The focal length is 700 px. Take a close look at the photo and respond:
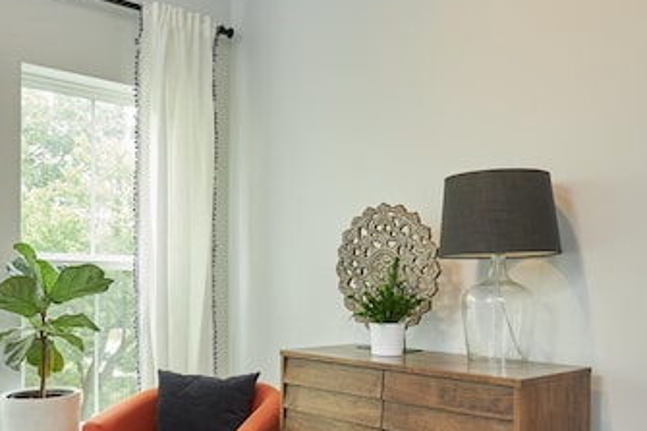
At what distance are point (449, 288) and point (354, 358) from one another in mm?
564

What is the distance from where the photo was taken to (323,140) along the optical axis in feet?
11.9

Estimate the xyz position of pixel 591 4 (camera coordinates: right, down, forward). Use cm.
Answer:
(96, -74, 264)

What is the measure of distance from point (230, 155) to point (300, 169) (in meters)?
0.62

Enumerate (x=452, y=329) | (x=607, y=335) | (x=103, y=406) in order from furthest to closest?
(x=103, y=406) → (x=452, y=329) → (x=607, y=335)

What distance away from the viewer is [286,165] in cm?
382

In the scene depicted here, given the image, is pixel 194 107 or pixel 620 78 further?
pixel 194 107

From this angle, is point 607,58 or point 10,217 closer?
point 607,58

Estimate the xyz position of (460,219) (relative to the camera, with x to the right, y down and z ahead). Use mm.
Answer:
(481, 18, 2507)

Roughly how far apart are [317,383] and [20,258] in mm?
1565

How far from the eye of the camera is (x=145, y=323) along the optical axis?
3597mm

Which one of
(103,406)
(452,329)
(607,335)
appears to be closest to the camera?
(607,335)

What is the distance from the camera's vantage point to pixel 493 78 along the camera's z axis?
2923 mm

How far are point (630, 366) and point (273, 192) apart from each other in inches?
82.1

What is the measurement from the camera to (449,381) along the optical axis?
7.66ft

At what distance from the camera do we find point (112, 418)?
301cm

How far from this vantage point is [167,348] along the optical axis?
3617 millimetres

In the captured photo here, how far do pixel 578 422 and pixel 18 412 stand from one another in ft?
7.37

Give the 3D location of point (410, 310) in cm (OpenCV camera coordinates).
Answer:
(35, 38, 280)

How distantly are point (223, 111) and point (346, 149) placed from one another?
1.01m

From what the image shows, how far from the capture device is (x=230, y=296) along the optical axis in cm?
406

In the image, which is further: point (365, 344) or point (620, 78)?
point (365, 344)

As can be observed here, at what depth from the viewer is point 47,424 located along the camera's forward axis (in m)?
2.94
